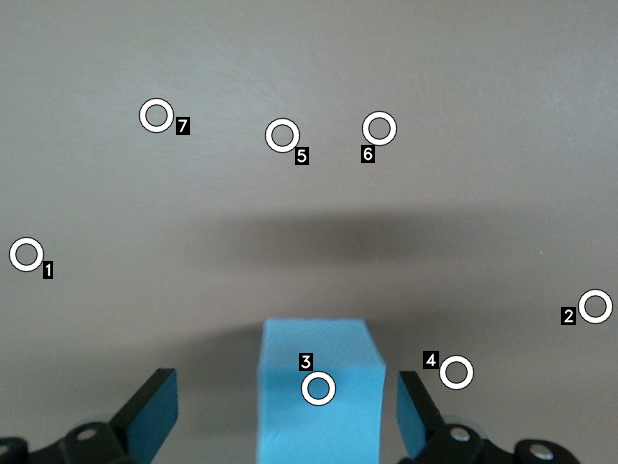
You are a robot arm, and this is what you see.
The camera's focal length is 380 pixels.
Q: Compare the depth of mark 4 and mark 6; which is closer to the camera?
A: Mark 6.
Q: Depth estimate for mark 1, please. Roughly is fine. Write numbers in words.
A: Two hundred nine millimetres.
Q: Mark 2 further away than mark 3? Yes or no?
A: Yes.
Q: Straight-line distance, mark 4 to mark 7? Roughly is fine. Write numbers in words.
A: Two hundred thirty-six millimetres.
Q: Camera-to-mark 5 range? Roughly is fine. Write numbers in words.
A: Two hundred four millimetres.
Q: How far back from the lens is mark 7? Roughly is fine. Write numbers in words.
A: One hundred ninety-eight millimetres.
